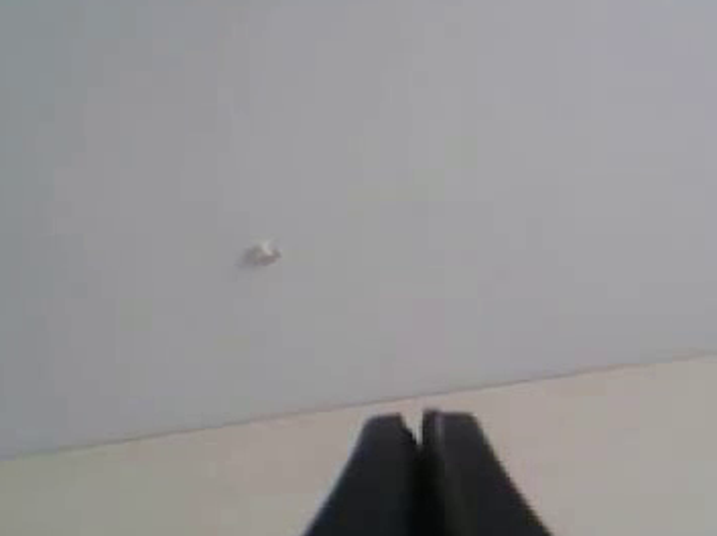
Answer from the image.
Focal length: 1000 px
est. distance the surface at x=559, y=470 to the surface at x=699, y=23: 34.1cm
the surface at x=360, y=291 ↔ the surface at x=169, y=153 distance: 16.9cm
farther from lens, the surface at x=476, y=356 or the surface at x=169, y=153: The surface at x=476, y=356
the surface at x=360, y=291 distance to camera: 73.0cm
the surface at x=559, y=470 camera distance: 65.0cm
